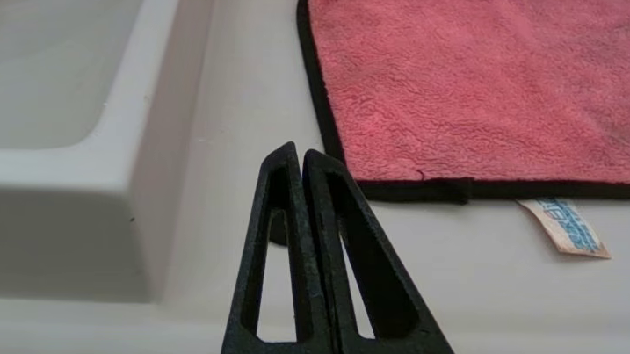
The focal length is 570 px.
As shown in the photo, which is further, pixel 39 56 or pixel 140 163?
pixel 39 56

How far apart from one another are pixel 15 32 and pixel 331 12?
21.9cm

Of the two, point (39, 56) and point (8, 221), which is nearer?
point (8, 221)

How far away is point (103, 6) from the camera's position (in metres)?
0.356

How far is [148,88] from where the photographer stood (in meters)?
0.196

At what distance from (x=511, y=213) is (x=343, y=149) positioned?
0.243 ft

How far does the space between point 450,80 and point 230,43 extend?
0.393 ft

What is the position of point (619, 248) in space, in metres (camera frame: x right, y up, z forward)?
(0.118, -0.028, 0.230)

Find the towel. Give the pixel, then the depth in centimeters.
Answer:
(543,45), 33.3 centimeters

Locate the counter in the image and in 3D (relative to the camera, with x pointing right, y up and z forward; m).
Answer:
(245,88), at (-0.036, 0.045, 0.286)

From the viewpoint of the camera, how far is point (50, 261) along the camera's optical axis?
17.2 cm

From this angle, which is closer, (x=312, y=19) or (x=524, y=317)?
(x=524, y=317)

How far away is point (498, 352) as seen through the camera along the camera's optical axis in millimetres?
181

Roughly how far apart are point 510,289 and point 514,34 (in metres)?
0.183

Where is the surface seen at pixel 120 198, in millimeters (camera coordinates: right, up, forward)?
(-56, -6, 158)

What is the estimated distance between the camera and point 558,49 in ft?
1.086

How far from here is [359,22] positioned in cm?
33.5

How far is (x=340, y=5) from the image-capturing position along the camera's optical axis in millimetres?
346

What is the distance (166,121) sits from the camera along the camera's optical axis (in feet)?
0.695
